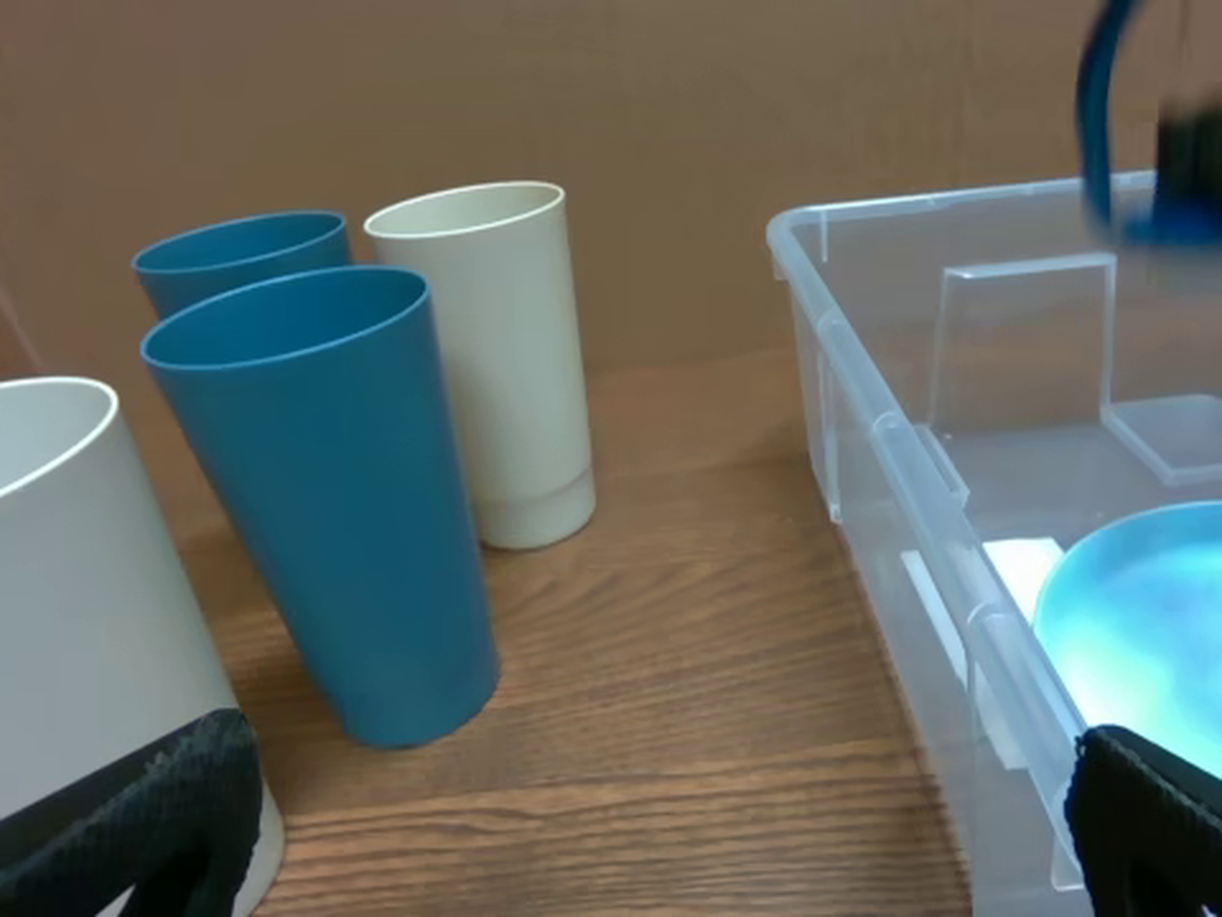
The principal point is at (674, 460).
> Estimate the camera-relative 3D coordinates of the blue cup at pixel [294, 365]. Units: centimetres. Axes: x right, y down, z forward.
[-10.6, -2.7, 23.1]
